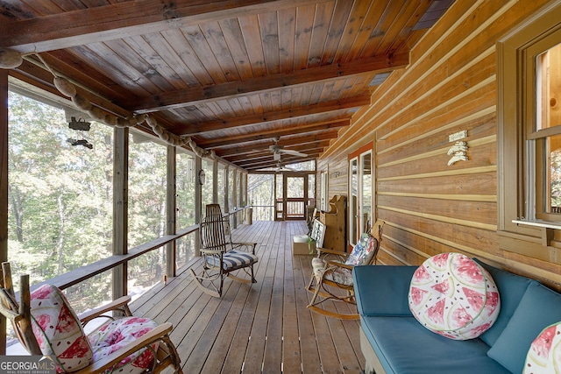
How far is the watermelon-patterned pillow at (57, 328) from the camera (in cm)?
106.9
